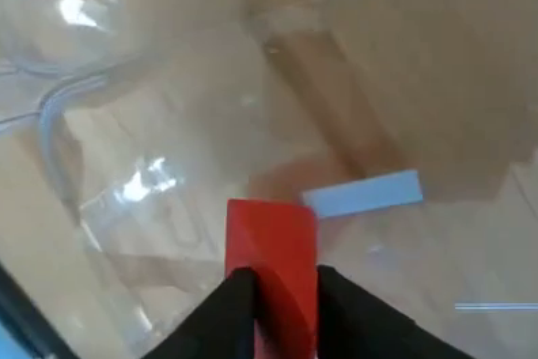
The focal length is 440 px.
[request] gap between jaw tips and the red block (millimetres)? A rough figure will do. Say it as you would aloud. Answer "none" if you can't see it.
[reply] Nineteen millimetres
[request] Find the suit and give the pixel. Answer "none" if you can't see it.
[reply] none
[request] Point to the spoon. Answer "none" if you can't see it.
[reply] none
